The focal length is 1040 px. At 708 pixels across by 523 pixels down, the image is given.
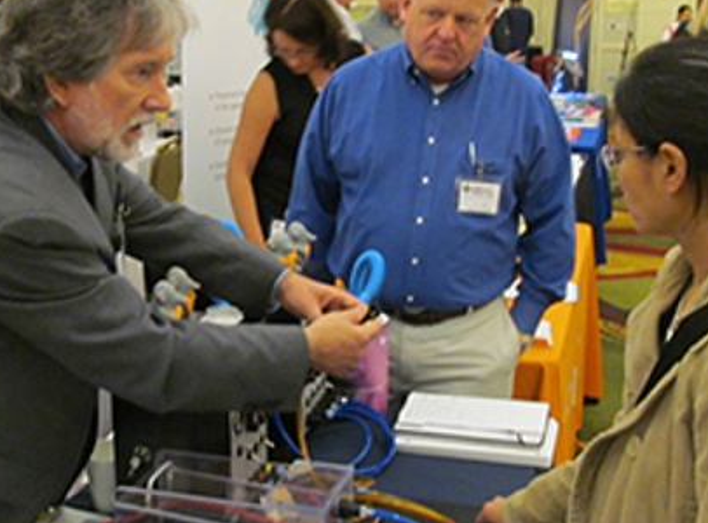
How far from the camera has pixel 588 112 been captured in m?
6.41

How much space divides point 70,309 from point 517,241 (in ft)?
4.31

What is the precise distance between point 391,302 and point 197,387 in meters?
0.98

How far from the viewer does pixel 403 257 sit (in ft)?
7.21

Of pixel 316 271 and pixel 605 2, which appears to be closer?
pixel 316 271

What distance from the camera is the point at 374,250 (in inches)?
87.7

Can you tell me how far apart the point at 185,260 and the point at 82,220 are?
0.49 metres

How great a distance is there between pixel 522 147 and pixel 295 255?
0.62 m

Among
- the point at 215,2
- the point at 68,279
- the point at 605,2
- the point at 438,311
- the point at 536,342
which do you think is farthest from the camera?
the point at 605,2

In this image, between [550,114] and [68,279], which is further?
[550,114]

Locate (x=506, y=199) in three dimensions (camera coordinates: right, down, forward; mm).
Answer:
(327, -132, 2224)

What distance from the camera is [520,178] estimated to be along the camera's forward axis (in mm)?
2253

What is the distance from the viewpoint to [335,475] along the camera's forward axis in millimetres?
1385

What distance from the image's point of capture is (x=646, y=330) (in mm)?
1237

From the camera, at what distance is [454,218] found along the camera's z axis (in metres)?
2.19

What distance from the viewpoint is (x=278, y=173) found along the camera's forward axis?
10.3 ft

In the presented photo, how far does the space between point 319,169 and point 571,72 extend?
7061 millimetres

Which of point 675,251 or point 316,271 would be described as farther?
point 316,271

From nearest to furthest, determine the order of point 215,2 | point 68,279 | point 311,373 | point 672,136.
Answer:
1. point 672,136
2. point 68,279
3. point 311,373
4. point 215,2

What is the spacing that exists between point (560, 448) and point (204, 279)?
1.28 m

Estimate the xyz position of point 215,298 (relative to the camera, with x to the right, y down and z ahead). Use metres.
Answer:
(-0.24, 0.07, 1.80)

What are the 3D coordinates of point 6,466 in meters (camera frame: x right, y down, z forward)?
(-0.44, 0.26, 1.31)

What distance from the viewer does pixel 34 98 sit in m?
1.30
